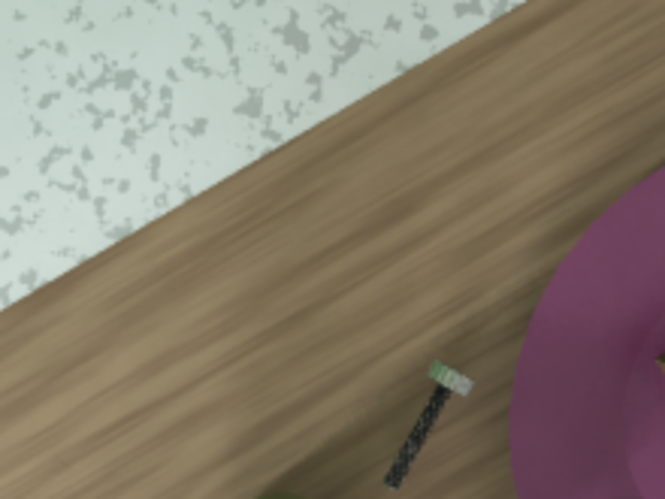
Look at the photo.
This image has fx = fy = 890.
From the viewpoint of this photo, the bolt near <427, 418> is 37 centimeters away.
The real-world distance between the surface at <400, 52> and the bolt near <427, 418> is approximately 15 centimeters.
From where the picture was taken, the surface at <74, 258> is about 37 centimeters away.
Seen from the camera, the surface at <536, 28> lies at a depth of 38 centimeters.
Seen from the camera, the surface at <397, 300> lies at a depth of 38 centimeters.
The surface at <488, 28> lies at roughly 38 centimeters from the camera.
